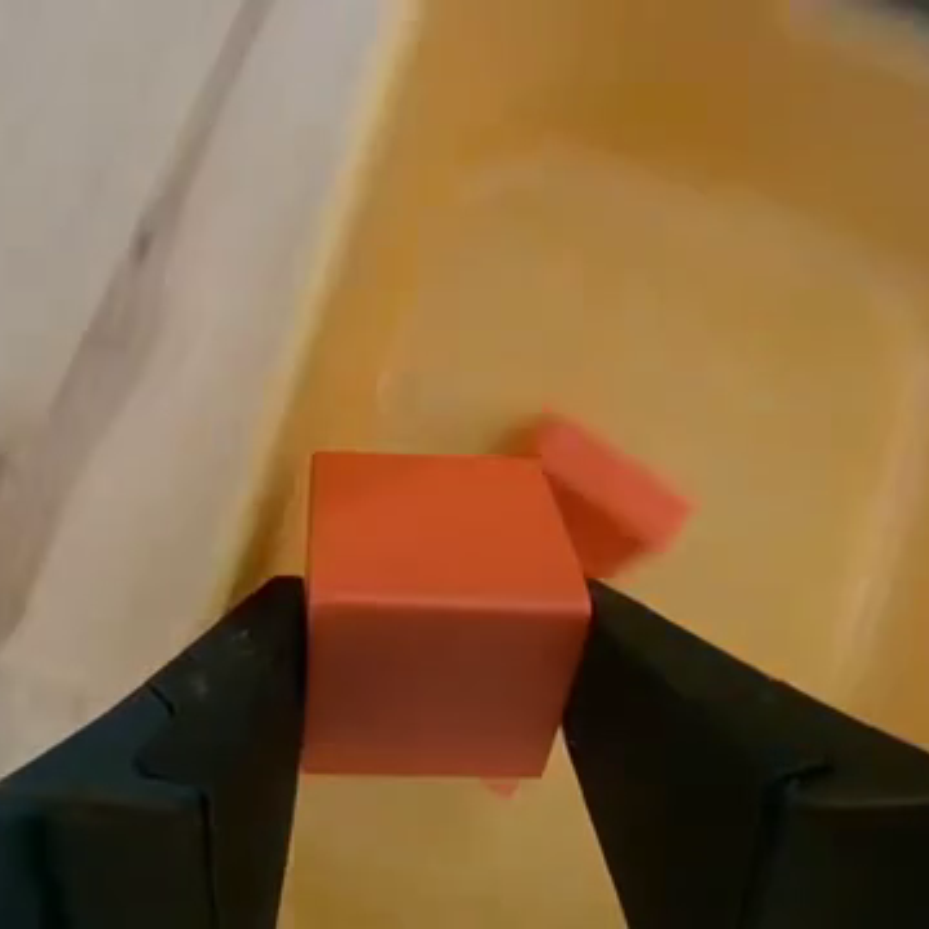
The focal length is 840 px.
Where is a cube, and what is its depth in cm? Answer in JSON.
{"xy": [447, 589], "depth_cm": 8.8}
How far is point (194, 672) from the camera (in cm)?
7.5
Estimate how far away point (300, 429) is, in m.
0.169
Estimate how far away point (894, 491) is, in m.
0.185
